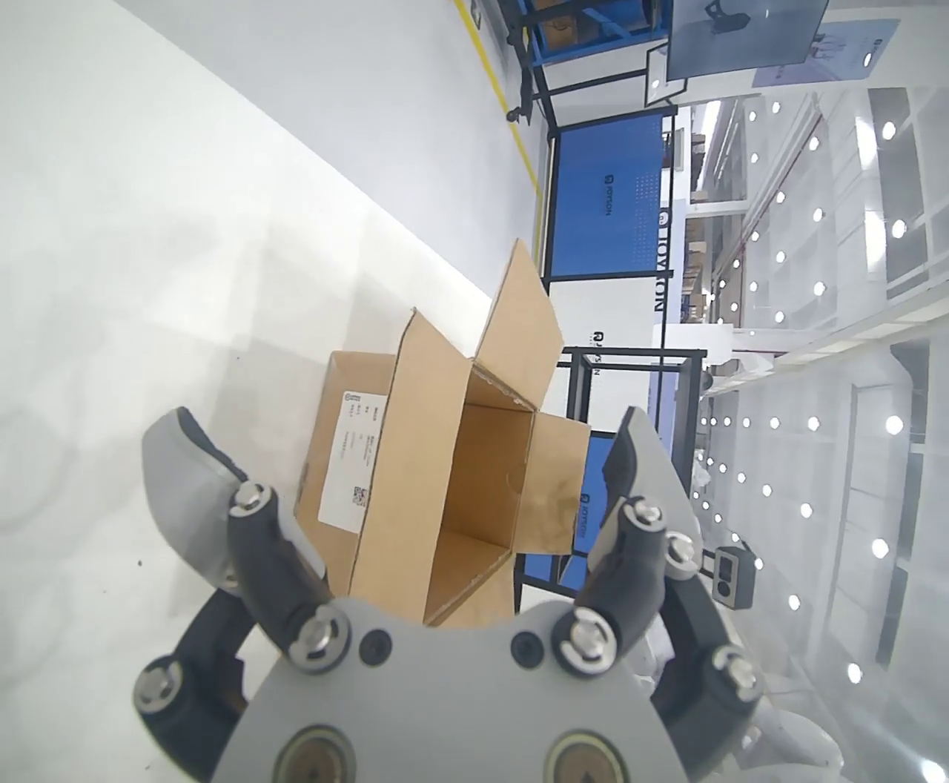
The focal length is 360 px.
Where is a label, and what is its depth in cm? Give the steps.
Position in the image: (344, 501)
Edge pixels: (339, 527), (366, 393)
Size in pixels = sqrt((366 - 339)^2 + (527 - 393)^2) = 137 px
Actual size: about 12.9 cm
Distance = focal length * actual size / size in pixels = 360 * 12.9 / 137 = 33.9 cm
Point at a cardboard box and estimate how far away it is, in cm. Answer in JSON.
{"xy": [436, 471], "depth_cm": 24.8}
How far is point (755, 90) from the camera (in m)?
2.440
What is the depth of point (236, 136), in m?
0.260
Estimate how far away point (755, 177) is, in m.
4.017
